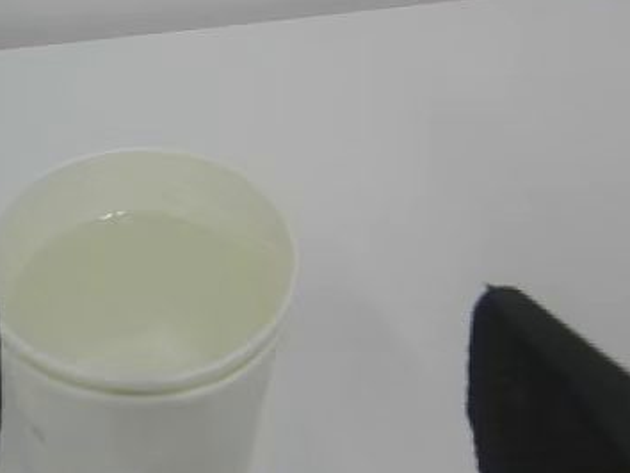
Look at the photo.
The left/right gap between the gripper fingers and the matt white paper cup at x=137, y=463 measures 2 cm left.
Along the tool axis, the matt white paper cup at x=137, y=463 sits beyond the tool tip by 4 cm.
In the gripper's own frame, the matt white paper cup at x=137, y=463's up/down displacement from the approach line is 6 cm down.
